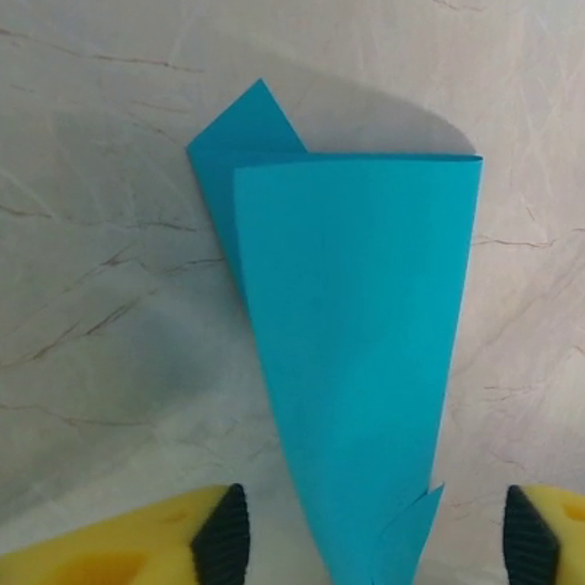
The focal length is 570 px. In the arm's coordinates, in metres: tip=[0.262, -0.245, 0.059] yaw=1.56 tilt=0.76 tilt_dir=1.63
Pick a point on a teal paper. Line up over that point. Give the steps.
Teal paper: at (347, 246)
Going straight down, the gripper lands at: (236, 409)
Gap right in the picture ≈ 0.025 m
Gap up in the picture ≈ 0.032 m
Picture right, in the arm's axes = (cos(yaw), sin(yaw)) = (cos(1.56), sin(1.56)) = (0.011, 1.000)
Picture up, in the arm's axes = (-sin(yaw), cos(yaw)) = (-1.000, 0.011)
Move = gap right × picture right + gap up × picture up = 0.025 × (0.011, 1.000) + 0.032 × (-1.000, 0.011) = (-0.032, 0.025) m
Goal = tip + move = (0.262, -0.245) + (-0.032, 0.025) = (0.230, -0.220) m
Length of the move = √((-0.032)² + 0.025²) = 0.041 m
Lined up before the move (within 0.02 m)? 0.041 ≥ 0.02, so no
